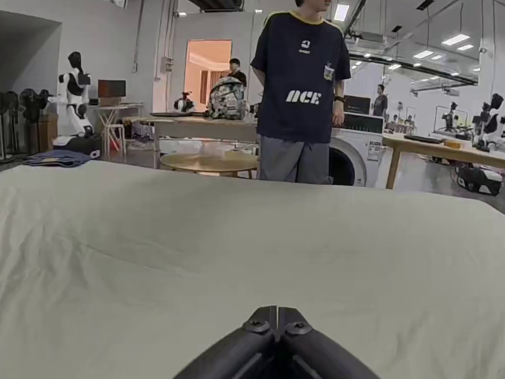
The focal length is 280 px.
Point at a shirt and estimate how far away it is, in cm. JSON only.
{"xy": [300, 57], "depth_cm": 121.1}
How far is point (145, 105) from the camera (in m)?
5.53
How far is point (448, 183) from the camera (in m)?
4.09
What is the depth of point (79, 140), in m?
3.05
